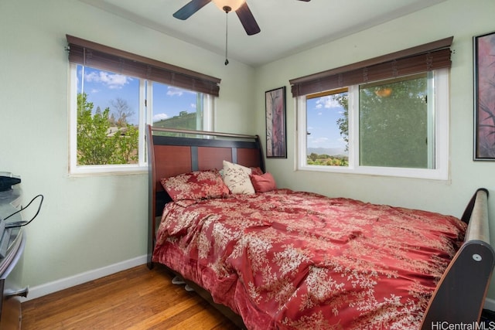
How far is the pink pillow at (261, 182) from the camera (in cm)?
289.5
